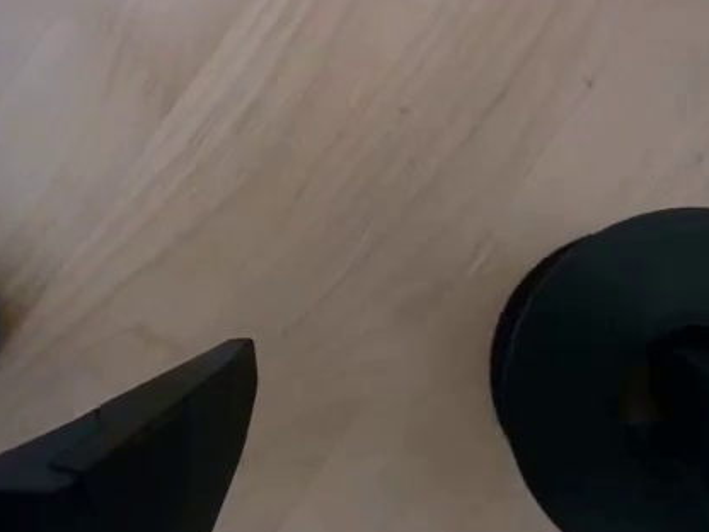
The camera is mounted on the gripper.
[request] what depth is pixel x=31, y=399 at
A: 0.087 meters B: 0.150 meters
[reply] B
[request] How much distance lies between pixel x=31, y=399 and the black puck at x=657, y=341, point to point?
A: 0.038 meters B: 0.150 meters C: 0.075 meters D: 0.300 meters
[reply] B
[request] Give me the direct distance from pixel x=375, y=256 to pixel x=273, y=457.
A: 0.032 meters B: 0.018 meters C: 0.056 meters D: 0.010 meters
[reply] C
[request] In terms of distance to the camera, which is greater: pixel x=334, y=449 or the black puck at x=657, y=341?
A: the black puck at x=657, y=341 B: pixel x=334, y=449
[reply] B
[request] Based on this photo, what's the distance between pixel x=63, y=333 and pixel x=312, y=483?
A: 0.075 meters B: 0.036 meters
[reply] A
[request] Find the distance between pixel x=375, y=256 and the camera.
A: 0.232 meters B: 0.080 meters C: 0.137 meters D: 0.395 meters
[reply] C
